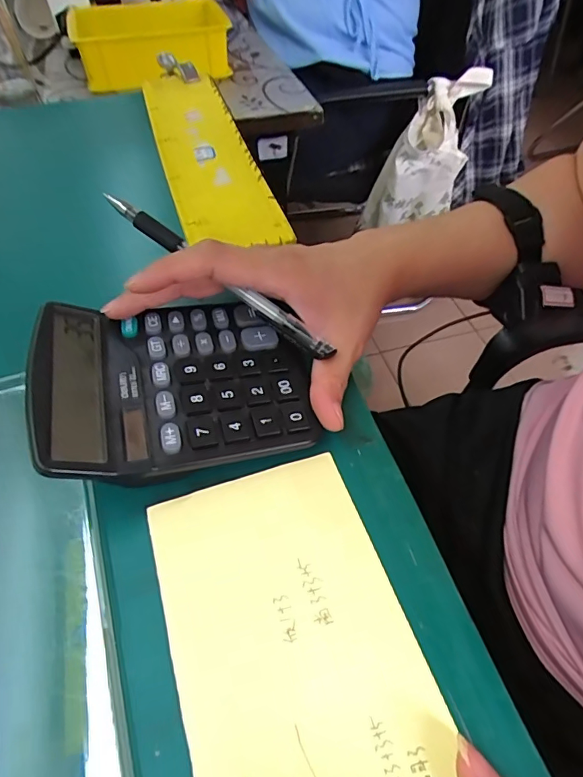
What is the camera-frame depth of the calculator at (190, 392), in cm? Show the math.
Edges: (24, 394), (309, 392)
True size across the view ≈ 15.8 cm
Size in pixels = sqrt((309 - 24)^2 + (394 - 392)^2) = 285 px
Focal length ≈ 480 px
Distance = focal length * true size / size in pixels = 480 * 15.8 / 285 = 26.6 cm
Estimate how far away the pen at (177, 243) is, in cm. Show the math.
Edges: (105, 193), (331, 357)
True size across the view ≈ 16.2 cm
Size in pixels = sqrt((331 - 105)^2 + (357 - 193)^2) = 279 px
Distance = focal length * true size / size in pixels = 480 * 16.2 / 279 = 27.9 cm
